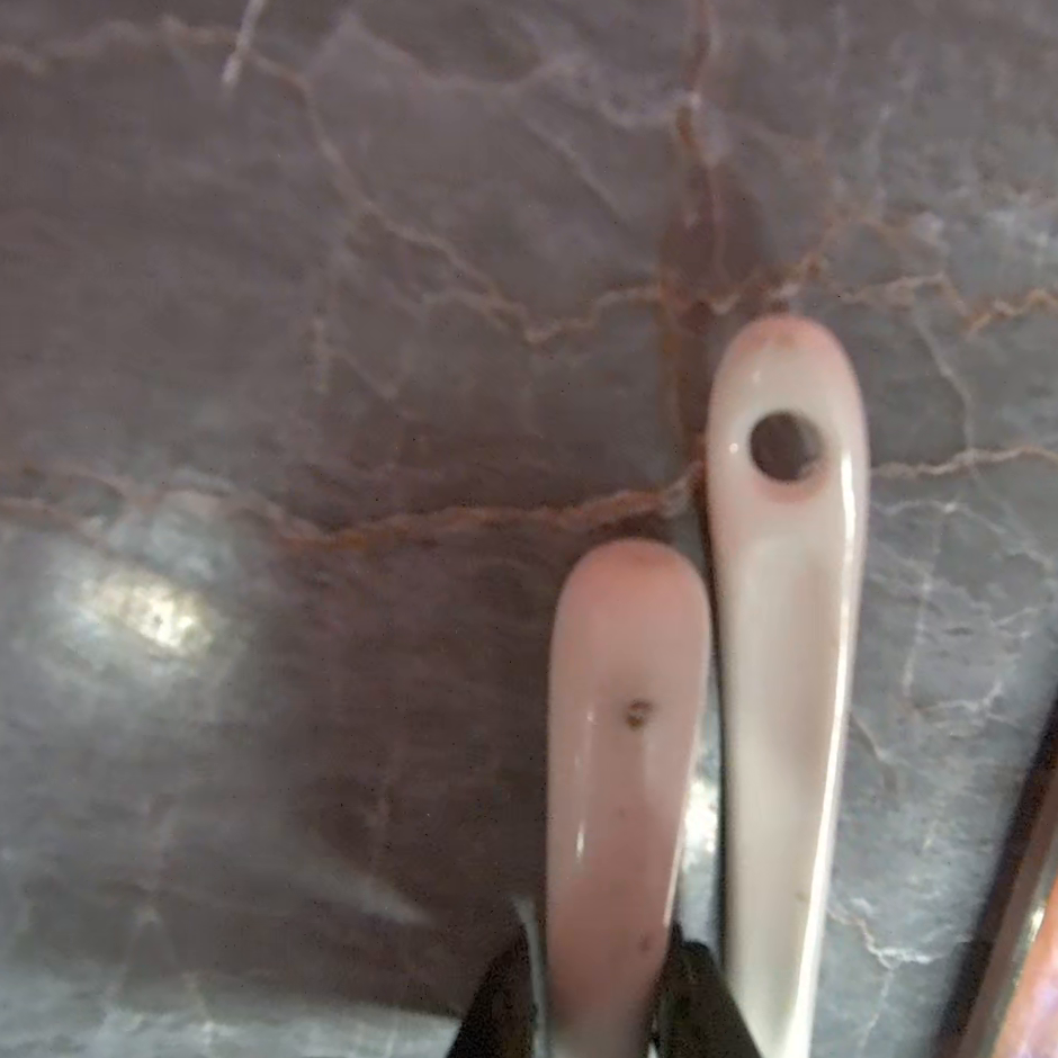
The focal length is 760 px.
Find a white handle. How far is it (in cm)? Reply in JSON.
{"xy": [628, 735], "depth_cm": 7.4}
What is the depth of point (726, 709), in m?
0.08
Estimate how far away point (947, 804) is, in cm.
10.0
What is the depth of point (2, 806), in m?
0.07
